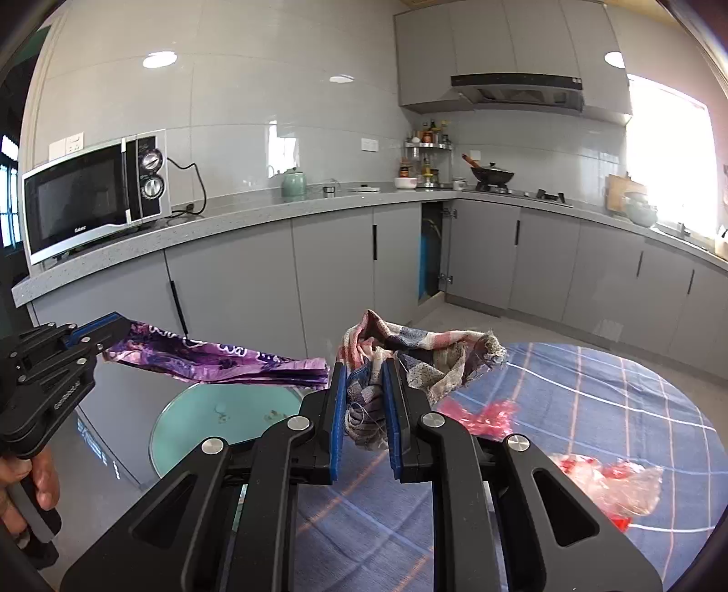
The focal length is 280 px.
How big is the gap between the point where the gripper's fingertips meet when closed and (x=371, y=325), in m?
0.025

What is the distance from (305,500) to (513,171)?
2305mm

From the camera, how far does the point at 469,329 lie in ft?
5.300

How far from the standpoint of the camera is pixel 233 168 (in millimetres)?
1139

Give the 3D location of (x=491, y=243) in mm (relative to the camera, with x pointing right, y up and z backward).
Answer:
(819, 345, -1591)

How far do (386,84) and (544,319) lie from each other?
6.635ft

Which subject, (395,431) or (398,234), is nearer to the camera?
(395,431)

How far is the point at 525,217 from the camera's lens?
1.393m

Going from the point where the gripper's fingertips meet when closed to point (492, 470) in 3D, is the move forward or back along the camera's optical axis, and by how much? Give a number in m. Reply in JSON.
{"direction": "back", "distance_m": 0.067}

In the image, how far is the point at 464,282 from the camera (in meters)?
1.806

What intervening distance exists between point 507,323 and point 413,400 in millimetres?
1814

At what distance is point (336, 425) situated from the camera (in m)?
0.081

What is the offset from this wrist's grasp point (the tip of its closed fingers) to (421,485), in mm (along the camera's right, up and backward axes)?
(53, -129, -77)

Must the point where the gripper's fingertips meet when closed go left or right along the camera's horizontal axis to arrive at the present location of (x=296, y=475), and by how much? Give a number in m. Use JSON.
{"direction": "left", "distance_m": 0.018}

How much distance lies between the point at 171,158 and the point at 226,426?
1.124 m

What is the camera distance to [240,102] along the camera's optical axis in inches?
40.27

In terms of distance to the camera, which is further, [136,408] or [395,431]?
[136,408]

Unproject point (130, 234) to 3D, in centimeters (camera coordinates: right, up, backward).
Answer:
(-59.2, 16.7, -53.3)

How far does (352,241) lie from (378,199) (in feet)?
0.681

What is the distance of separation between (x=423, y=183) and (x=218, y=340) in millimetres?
1942

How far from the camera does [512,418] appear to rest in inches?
10.49

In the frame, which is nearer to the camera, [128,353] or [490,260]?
[128,353]

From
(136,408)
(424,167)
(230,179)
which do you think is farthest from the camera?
(424,167)

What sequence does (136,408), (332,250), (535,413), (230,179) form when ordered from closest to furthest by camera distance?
1. (535,413)
2. (136,408)
3. (332,250)
4. (230,179)

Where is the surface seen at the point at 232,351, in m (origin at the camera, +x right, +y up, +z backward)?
(-0.104, -0.043, -0.210)

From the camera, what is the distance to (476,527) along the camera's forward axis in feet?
0.128

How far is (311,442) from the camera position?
7.4 centimetres
